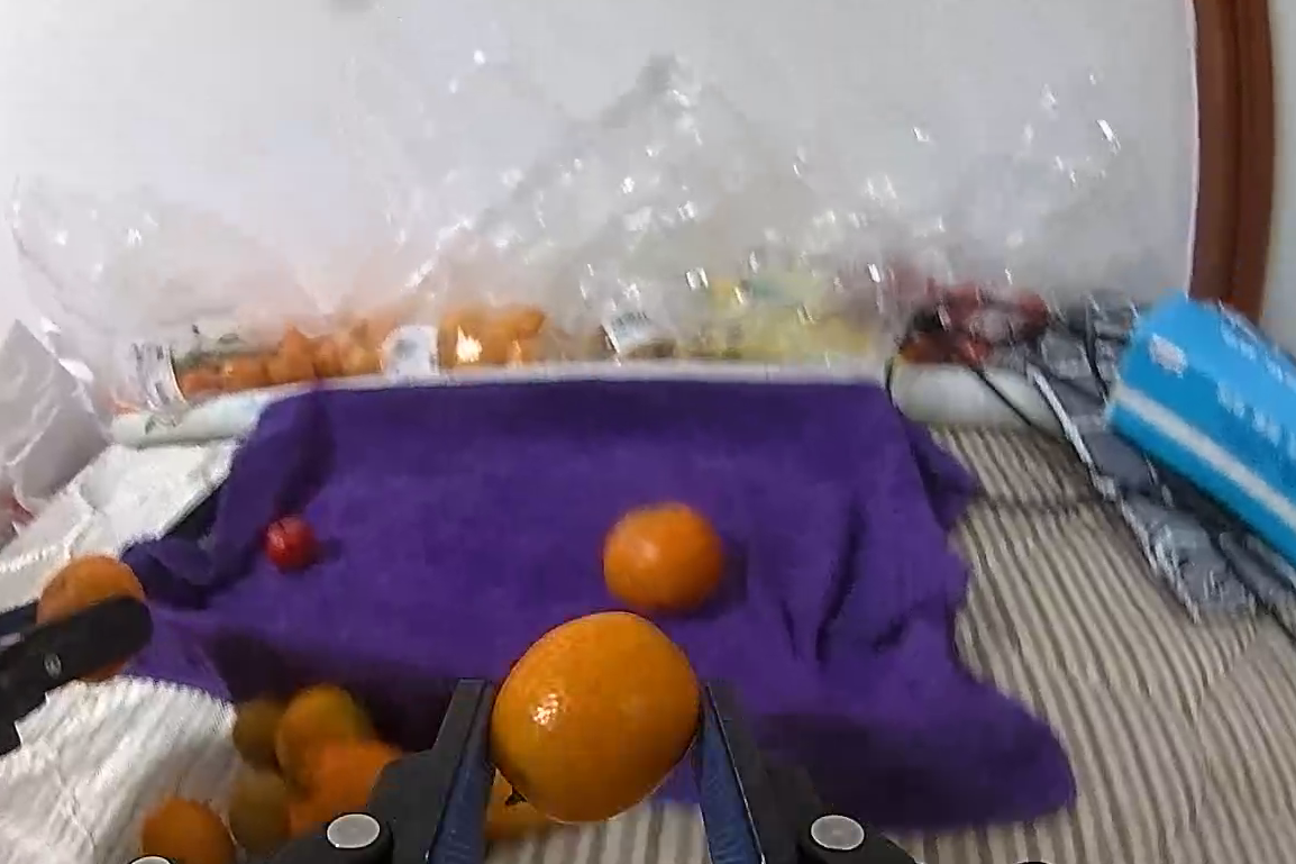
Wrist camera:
From the viewpoint of the camera, is the large orange seen at 596,711 to the right or left of the smaller orange seen at 185,833? Answer: right
Horizontally in the image, is the small red fruit seen at 291,544 on the left or the right of the large orange seen at 596,711? Answer: left
Do you think the large orange seen at 596,711 is narrow enough for the gripper fingers if they open to 4.2 centimeters? Answer: yes
To reach the small red fruit seen at 291,544, which vertical direction in the picture must the smaller orange seen at 185,833 travel? Answer: up
So to get the small red fruit seen at 291,544 to the smaller orange seen at 185,833, are we moving it closer to the camera or farther from the camera? Answer: closer
